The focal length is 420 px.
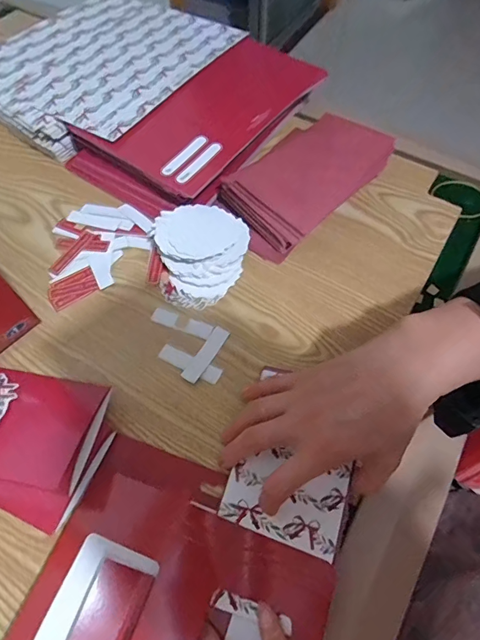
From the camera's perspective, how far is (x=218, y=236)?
1.328ft

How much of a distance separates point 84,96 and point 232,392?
0.37 m

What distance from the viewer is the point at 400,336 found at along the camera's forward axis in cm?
26.3

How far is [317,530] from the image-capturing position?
11.74 inches

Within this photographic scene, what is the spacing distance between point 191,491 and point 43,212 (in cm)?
32.8

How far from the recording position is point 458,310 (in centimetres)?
26.0

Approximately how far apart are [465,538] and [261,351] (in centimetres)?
29.8

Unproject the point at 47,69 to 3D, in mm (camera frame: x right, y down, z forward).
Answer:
(-225, -292, 488)

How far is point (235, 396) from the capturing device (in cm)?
35.7

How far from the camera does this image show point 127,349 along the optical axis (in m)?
0.38

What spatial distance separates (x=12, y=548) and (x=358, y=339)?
320 millimetres

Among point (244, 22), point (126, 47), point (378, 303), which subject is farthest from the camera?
point (244, 22)

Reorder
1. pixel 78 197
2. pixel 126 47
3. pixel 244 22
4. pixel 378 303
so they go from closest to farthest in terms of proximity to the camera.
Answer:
1. pixel 378 303
2. pixel 78 197
3. pixel 126 47
4. pixel 244 22

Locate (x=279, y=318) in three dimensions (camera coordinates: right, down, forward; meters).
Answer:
(0.037, -0.002, 0.394)

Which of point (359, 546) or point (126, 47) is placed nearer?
point (359, 546)

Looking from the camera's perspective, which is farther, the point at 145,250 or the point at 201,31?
the point at 201,31

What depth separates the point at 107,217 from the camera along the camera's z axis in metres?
0.45

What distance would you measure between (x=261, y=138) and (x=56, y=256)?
0.25 metres

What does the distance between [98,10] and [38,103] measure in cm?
19.0

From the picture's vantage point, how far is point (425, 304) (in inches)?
16.50

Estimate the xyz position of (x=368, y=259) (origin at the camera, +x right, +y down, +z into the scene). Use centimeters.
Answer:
(13.0, -6.2, 42.6)

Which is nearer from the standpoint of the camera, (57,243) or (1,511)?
(1,511)

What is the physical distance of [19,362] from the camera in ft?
1.22
